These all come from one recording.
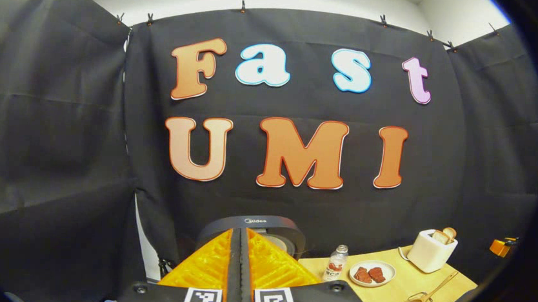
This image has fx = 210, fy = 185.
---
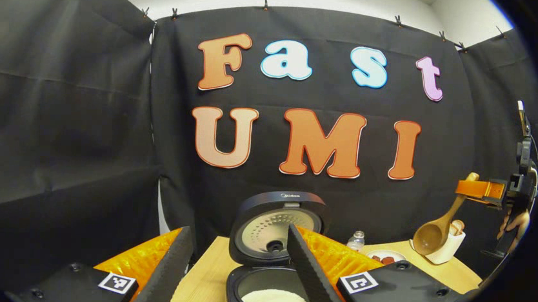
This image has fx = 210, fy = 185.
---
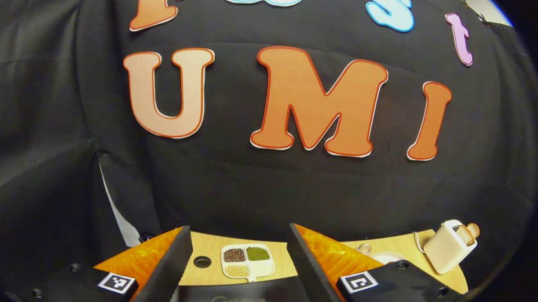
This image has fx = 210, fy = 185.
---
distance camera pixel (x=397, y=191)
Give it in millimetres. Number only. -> 581
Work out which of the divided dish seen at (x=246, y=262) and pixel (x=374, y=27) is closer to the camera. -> pixel (x=374, y=27)
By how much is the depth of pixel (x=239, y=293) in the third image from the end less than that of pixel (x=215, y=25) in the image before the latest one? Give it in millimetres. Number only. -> 730
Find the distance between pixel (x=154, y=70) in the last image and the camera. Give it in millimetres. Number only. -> 418
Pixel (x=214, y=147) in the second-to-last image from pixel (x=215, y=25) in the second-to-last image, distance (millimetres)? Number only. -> 679
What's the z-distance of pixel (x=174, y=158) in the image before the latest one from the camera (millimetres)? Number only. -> 880
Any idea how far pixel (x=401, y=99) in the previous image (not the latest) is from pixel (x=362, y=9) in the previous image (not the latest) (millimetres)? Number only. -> 608
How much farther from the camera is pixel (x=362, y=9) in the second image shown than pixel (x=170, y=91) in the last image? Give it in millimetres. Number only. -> 340
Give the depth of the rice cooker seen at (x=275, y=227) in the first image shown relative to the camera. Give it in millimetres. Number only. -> 293
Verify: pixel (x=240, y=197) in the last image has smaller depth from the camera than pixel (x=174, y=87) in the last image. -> No.
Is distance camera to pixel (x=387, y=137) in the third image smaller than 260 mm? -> No.
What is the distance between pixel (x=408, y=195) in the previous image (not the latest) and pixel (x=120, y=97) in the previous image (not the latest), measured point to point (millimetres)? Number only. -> 1357
